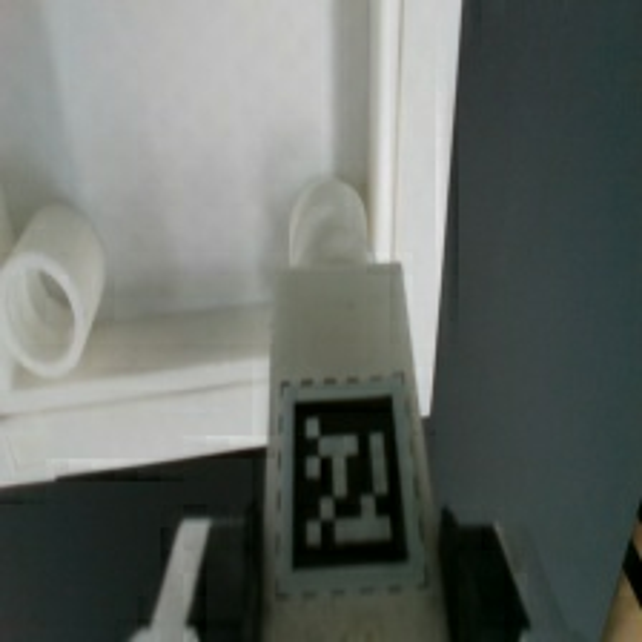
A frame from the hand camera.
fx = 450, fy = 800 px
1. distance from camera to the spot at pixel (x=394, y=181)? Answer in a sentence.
The spot at pixel (x=394, y=181) appears at a camera distance of 7.0 in.
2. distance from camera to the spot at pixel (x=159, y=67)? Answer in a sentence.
The spot at pixel (x=159, y=67) appears at a camera distance of 7.1 in.
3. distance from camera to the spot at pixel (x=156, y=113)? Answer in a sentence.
The spot at pixel (x=156, y=113) appears at a camera distance of 7.3 in.
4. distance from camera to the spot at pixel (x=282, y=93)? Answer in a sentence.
The spot at pixel (x=282, y=93) appears at a camera distance of 7.4 in.
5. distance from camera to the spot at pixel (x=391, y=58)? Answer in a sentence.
The spot at pixel (x=391, y=58) appears at a camera distance of 6.5 in.
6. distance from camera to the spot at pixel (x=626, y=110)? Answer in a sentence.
The spot at pixel (x=626, y=110) appears at a camera distance of 8.1 in.
